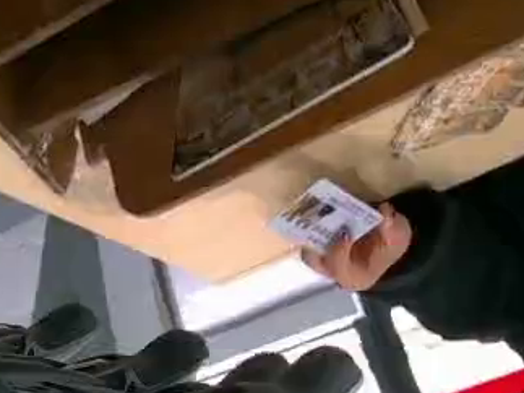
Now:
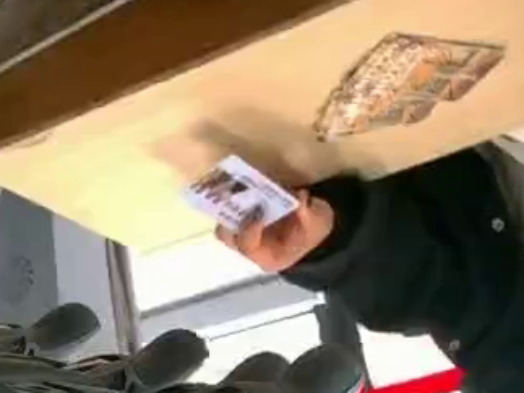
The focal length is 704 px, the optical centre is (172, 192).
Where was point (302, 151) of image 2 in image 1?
[376, 167]
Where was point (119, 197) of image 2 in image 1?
[198, 230]
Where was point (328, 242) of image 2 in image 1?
[408, 255]
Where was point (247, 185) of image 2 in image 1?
[334, 207]
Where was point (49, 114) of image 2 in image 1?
[244, 164]
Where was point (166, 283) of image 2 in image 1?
[204, 309]
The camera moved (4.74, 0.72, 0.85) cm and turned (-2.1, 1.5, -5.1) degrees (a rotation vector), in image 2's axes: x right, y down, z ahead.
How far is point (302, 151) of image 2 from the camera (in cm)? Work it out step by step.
In image 1: (376, 167)
Lens distortion: small
With the camera's turn undone = (376, 167) rotated by (2.1, -1.5, 5.1) degrees = (359, 159)
Shift in x = 359 − 302 = 57 px
Pixels from centre = 359 − 172 = 187 px
Depth = (focal length × move right − pixels from centre × move ahead) / shift = (704 × 4.74 − 187 × 0.85) / 57 = (3336.96 − 158.95) / 57 = 3178.01 / 57 = 55.8 cm
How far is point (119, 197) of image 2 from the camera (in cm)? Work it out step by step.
In image 1: (198, 230)
Lens distortion: small
With the camera's turn undone = (198, 230) rotated by (2.1, -1.5, 5.1) degrees = (177, 206)
Shift in x = 177 − 119 = 58 px
Pixels from centre = 177 − 172 = 5 px
Depth = (focal length × move right − pixels from centre × move ahead) / shift = (704 × 4.74 − 5 × 0.85) / 58 = (3336.96 − 4.25) / 58 = 3332.71 / 58 = 57.5 cm
